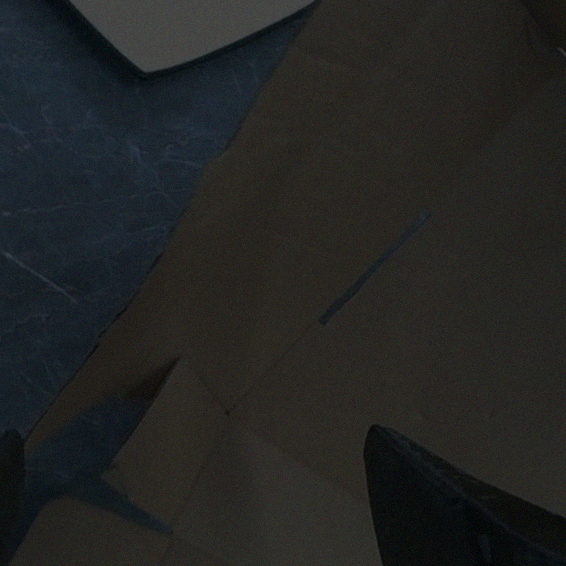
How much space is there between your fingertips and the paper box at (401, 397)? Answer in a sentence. The paper box at (401, 397) is located 5.7 inches from the end effector's fingertips.
